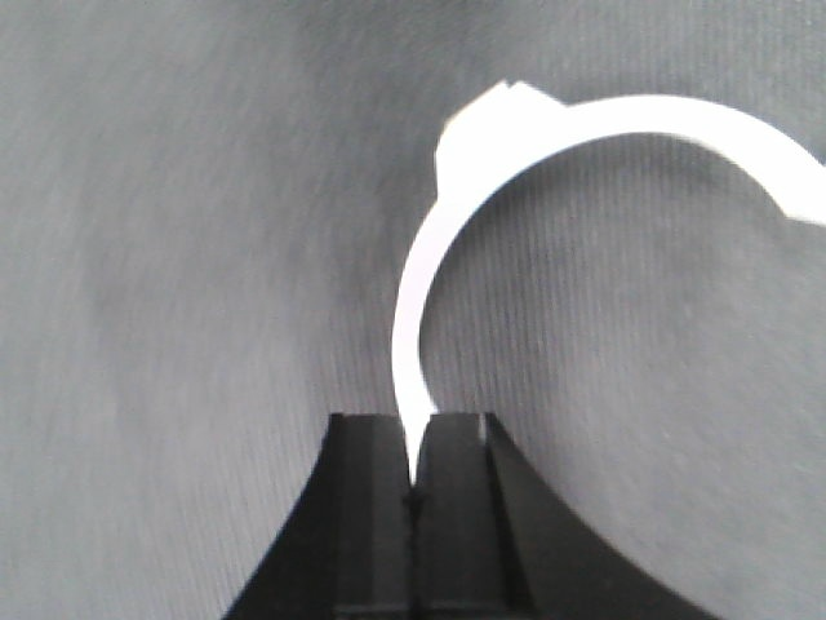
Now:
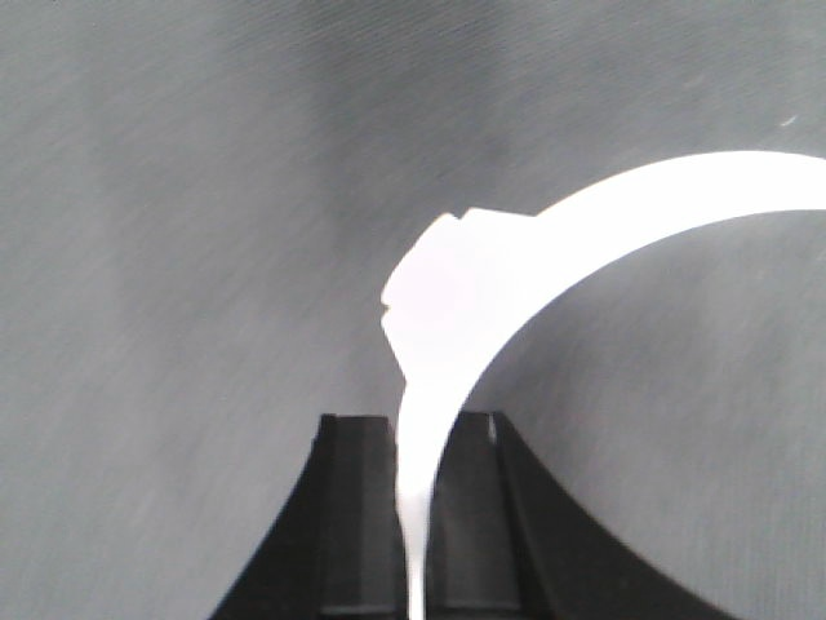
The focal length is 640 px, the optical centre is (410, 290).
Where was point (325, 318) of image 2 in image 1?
[153, 224]
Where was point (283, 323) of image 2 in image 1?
[108, 235]
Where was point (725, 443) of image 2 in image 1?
[605, 319]
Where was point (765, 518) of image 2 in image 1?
[658, 398]
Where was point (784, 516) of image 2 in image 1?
[679, 393]
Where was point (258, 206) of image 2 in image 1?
[58, 102]
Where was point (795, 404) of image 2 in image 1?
[679, 268]
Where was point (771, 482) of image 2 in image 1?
[660, 357]
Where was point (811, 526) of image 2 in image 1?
[711, 402]
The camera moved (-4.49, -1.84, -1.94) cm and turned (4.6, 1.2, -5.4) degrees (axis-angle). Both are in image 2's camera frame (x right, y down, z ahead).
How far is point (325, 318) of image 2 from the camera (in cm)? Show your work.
Same point in image 1: (153, 224)
Lens distortion: small
With the camera's turn undone = (153, 224) rotated by (-4.6, -1.2, 5.4) degrees = (144, 251)
Parallax in x = 144 - 325 = -181 px
Pixels from centre = 144 - 410 = -266 px
Depth = (focal length · move right - pixels from centre · move ahead) / parallax = (640 · (-4.49) - (-266) · (-1.94)) / (-181) = (-2873.6 - 516.04) / (-181) = -3389.64 / (-181) = 18.7 cm
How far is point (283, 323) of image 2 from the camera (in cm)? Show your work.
Same point in image 1: (108, 235)
Lens distortion: small
With the camera's turn undone = (108, 235) rotated by (-4.6, -1.2, 5.4) degrees = (97, 257)
Parallax in x = 97 - 283 = -186 px
Pixels from centre = 97 - 410 = -313 px
Depth = (focal length · move right - pixels from centre · move ahead) / parallax = (640 · (-4.49) - (-313) · (-1.94)) / (-186) = (-2873.6 - 607.22) / (-186) = -3480.82 / (-186) = 18.7 cm
